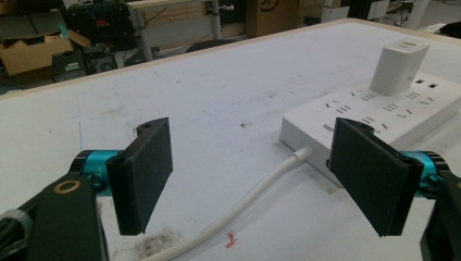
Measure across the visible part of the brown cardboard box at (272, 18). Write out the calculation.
Actual span ~ 57.9 cm
Edge pixels: (247, 18), (297, 18)
Span in pixels = 297 - 247 = 50 px
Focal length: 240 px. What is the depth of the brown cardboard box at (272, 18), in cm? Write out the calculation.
Distance = focal length * actual span / span in pixels = 240 * 57.9 / 50 = 277.9 cm
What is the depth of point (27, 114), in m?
0.319
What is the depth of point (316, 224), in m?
0.176
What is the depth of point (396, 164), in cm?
7.0
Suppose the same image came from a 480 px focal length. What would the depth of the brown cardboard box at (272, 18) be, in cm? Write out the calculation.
Distance = focal length * actual span / span in pixels = 480 * 57.9 / 50 = 555.8 cm
